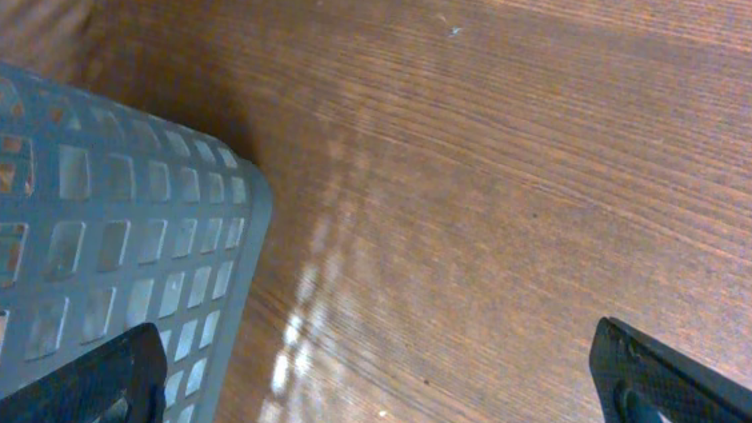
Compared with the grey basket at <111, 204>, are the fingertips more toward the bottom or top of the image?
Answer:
bottom
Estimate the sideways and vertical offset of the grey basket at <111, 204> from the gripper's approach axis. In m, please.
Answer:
0.124 meters to the left, 0.021 meters down
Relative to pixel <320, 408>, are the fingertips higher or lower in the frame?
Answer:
higher
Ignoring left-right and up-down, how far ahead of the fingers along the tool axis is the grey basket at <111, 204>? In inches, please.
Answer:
4.1 inches
